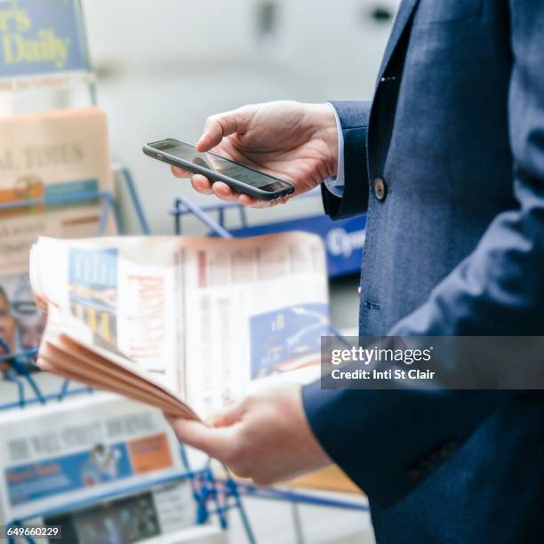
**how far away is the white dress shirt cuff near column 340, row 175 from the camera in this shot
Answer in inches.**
41 in

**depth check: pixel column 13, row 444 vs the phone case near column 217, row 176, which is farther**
pixel column 13, row 444

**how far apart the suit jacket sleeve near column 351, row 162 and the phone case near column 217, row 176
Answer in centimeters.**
15 cm

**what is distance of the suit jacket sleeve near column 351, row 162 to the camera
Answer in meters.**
1.03 m

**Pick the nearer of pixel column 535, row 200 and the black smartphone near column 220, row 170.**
pixel column 535, row 200

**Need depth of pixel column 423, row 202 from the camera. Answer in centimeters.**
84 cm

